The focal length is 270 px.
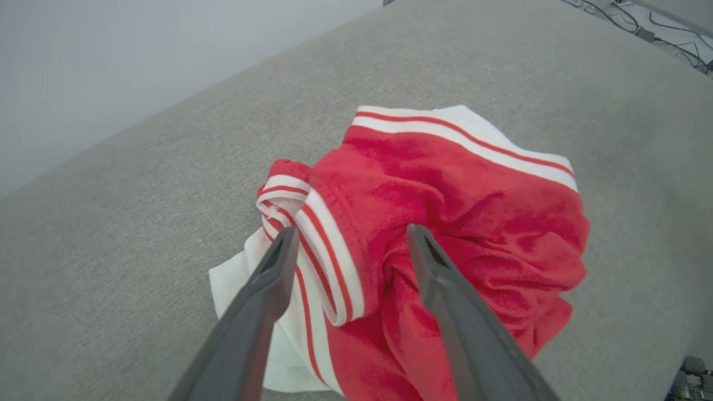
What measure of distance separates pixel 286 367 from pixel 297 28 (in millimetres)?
529

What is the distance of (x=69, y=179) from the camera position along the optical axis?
0.234 metres

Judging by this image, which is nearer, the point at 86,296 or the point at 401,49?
the point at 86,296

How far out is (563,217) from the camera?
5.15 inches

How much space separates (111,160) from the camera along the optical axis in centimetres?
24.0

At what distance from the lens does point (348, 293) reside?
120mm

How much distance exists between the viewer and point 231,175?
22.4 cm

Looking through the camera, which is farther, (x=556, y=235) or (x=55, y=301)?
(x=55, y=301)

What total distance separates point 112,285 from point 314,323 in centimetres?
15.4

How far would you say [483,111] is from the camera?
26.9 cm

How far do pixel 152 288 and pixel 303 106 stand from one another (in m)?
0.192

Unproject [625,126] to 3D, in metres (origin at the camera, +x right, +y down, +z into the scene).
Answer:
(0.297, -0.072, 0.284)

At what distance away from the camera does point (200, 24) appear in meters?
0.383

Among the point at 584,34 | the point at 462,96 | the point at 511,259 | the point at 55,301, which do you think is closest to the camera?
the point at 511,259

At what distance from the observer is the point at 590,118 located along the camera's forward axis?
283 mm

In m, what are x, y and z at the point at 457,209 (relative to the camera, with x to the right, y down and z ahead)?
(0.048, 0.008, 0.126)

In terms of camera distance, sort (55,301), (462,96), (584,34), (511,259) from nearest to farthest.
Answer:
(511,259) < (55,301) < (462,96) < (584,34)

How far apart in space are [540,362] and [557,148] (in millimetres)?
190

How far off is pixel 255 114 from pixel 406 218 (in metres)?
0.198

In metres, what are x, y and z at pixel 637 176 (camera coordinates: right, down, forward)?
(0.280, -0.016, 0.255)

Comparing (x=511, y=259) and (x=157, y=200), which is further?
(x=157, y=200)

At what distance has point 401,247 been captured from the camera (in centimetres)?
12.8

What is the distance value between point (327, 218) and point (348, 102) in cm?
17.7
